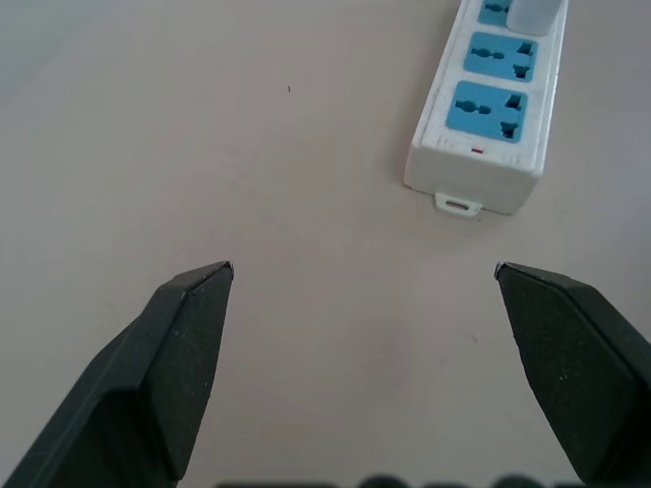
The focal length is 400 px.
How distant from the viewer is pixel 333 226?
18.7cm

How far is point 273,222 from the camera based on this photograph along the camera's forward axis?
0.189m

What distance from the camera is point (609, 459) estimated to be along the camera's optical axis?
0.064 meters

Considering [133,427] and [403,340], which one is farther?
[403,340]

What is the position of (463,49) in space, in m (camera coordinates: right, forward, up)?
(0.066, 0.192, 0.095)

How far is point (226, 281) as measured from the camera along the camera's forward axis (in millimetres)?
98

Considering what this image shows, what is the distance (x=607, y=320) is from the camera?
6.8 centimetres

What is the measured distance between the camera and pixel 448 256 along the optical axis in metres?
0.178

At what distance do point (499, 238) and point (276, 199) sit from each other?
0.106 meters

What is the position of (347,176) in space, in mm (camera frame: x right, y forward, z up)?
(11, 201, 35)

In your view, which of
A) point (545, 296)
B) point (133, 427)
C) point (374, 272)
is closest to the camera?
point (133, 427)

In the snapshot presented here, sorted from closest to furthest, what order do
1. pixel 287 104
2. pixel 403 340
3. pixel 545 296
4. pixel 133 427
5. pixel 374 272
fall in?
1. pixel 133 427
2. pixel 545 296
3. pixel 403 340
4. pixel 374 272
5. pixel 287 104

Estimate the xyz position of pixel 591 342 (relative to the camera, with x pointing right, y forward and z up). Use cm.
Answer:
(4.5, 6.7, -1.6)

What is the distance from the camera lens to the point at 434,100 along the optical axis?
179 mm

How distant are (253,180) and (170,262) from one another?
0.057 meters

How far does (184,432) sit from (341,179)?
0.491ft

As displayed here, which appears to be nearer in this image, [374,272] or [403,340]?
[403,340]

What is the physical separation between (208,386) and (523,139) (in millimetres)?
152

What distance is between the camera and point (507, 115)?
6.79 inches

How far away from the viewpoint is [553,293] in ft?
0.255

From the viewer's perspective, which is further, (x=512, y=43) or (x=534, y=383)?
(x=512, y=43)

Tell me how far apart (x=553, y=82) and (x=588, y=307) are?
5.99 inches

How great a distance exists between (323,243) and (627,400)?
0.437 ft
